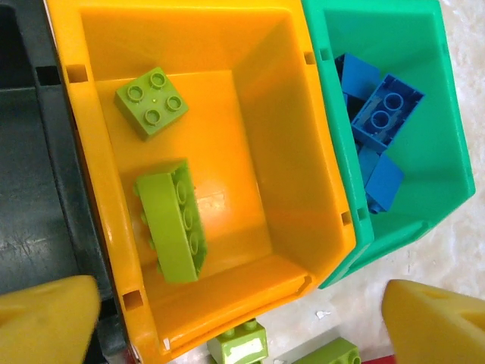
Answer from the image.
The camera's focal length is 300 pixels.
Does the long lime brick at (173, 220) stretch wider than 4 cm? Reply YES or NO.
NO

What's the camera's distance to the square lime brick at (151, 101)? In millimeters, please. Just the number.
178

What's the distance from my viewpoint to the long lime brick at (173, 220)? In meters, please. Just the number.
0.156

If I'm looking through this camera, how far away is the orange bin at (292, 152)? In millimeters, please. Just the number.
181

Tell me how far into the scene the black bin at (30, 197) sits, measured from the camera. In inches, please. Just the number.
6.6

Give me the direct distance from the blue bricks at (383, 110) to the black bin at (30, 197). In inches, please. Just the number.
9.4

